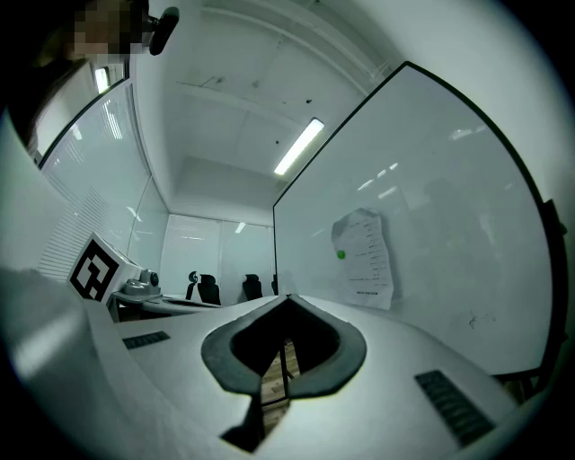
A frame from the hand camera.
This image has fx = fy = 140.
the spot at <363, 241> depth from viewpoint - 0.4 meters
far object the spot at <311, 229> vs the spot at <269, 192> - the spot at <269, 192>
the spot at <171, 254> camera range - 2.2 meters
